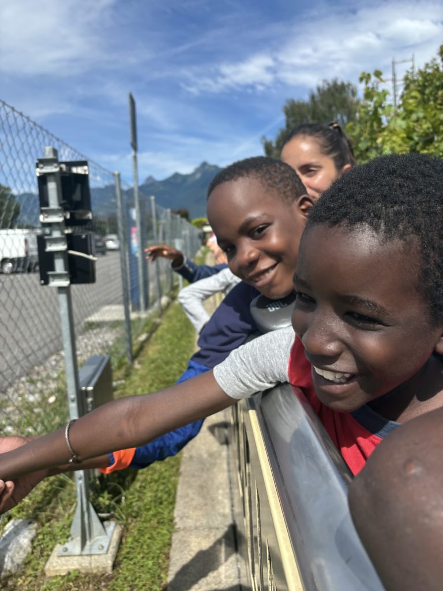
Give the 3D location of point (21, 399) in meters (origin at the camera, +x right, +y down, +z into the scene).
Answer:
(-1.79, 0.93, 4.24)

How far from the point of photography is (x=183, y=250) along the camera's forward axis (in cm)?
1332

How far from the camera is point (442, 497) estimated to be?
455 mm

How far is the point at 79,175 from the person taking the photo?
102 inches

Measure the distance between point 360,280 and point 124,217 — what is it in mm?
5816

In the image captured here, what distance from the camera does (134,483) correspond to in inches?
132

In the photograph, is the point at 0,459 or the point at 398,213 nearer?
the point at 398,213

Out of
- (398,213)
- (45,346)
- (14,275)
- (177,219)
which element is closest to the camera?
(398,213)

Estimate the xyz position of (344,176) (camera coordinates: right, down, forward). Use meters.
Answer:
(0.28, -0.27, 1.08)

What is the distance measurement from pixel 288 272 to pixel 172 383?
11.4 ft

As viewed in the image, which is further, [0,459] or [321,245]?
[0,459]

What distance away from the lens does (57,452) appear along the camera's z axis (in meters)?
1.41

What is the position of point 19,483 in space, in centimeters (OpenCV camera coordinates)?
(-63, 59, 149)

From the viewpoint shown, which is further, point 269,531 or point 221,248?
point 221,248

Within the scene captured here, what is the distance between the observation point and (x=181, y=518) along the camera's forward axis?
9.87 feet

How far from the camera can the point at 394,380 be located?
94 cm

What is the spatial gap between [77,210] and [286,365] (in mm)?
1772

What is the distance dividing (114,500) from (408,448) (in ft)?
9.65

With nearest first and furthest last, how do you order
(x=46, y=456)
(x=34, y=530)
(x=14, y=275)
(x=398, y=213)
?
(x=398, y=213) < (x=46, y=456) < (x=34, y=530) < (x=14, y=275)

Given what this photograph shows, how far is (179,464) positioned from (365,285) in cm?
317

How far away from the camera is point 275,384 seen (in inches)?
52.4

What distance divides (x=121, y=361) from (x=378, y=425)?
205 inches

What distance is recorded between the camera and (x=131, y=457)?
2.03 metres
